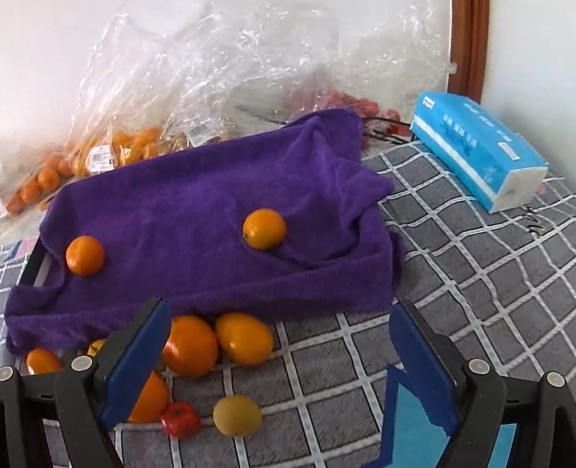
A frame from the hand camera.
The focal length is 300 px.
[request] Looking at this photo, what's the depth of the yellow fruit seen at (236, 415)?
[A] 0.321m
[B] 0.147m
[C] 0.068m
[D] 0.698m
[reply] [B] 0.147m
[request] From where this photo was taken, how far away is the purple towel seen at (186, 200)?
[A] 0.116m
[B] 0.312m
[C] 0.512m
[D] 0.190m
[reply] [B] 0.312m
[request] Can you see whether the point at (450, 91) or the small red fruit seen at (180, 419) is farther from the camera?
[A] the point at (450, 91)
[B] the small red fruit seen at (180, 419)
[reply] [A] the point at (450, 91)
[request] Note to self: check how much farther the point at (491, 302) is from the camera than the point at (433, 353).
[A] 0.112m
[B] 0.024m
[C] 0.242m
[D] 0.052m
[reply] [A] 0.112m
[request] Compute the depth of the point at (253, 201) in camera coordinates.
[A] 0.298m
[B] 0.163m
[C] 0.542m
[reply] [A] 0.298m
[request] I want to know how far the point at (200, 233) is from the camera.
[A] 0.275m
[B] 0.138m
[reply] [A] 0.275m
